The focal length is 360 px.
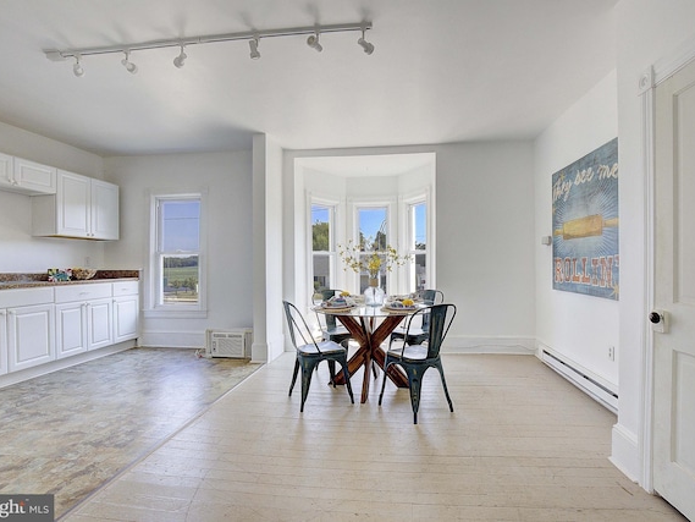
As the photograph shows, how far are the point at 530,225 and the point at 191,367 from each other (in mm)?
4456

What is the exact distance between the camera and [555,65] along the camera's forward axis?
2.69m

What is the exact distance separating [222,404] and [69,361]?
2.48 metres

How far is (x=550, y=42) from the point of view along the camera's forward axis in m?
2.40

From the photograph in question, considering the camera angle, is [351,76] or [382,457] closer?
[382,457]

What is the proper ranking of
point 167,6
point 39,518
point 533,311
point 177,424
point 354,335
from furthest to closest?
point 533,311 > point 354,335 > point 177,424 > point 167,6 > point 39,518

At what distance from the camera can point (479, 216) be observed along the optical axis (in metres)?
4.49

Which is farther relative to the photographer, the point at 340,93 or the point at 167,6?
the point at 340,93

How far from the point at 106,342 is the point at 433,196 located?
469 centimetres

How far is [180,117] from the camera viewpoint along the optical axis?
3.79 m

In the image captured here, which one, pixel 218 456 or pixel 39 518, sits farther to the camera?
pixel 218 456

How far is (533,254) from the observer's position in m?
4.43

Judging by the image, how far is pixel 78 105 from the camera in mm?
3537

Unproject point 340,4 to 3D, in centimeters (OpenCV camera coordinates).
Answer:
(-4, -151, 209)

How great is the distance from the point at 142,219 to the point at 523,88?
16.5 ft

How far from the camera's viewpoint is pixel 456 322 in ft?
14.8

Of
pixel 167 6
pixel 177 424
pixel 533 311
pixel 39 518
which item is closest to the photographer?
pixel 39 518

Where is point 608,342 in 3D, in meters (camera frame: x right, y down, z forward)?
(2.13, 0.67, 2.82)

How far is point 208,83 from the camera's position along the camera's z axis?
3052 mm

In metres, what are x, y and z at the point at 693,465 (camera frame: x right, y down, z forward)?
(1.54, 0.91, 1.52)

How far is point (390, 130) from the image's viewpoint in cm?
406

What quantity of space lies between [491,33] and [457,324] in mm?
3224

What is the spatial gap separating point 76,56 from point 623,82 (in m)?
3.58
